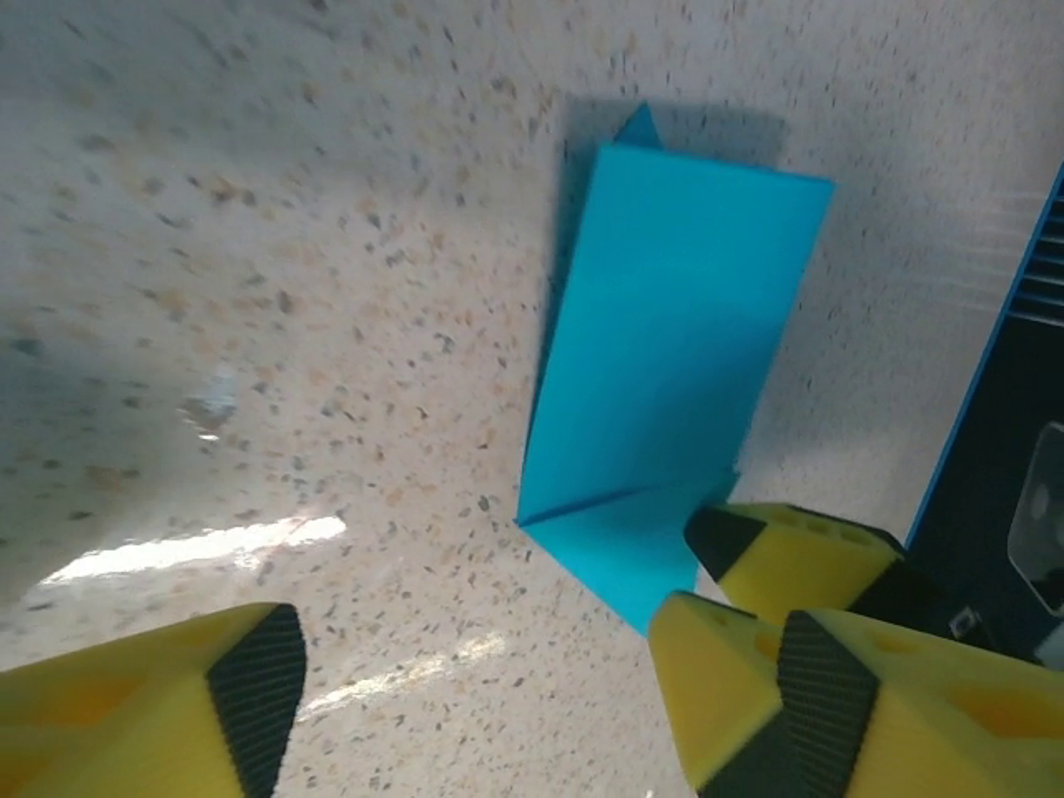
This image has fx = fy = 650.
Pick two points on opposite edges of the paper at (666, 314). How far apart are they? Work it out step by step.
Real size: about 12.4 cm
Opposite edges: (577, 577), (718, 163)
Size in pixels = sqrt((718 - 577)^2 + (577 - 163)^2) = 437 px
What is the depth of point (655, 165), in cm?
15.1
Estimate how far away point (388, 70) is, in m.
0.106
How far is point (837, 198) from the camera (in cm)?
24.5
